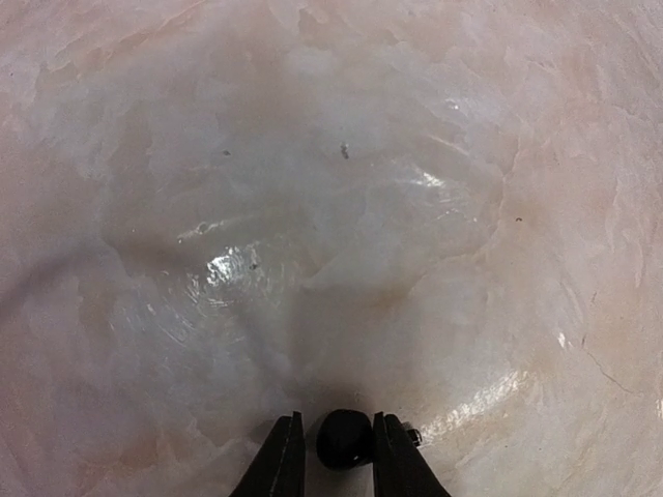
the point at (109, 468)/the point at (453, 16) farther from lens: the point at (453, 16)
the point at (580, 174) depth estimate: 127 mm
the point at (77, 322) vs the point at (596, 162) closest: the point at (77, 322)
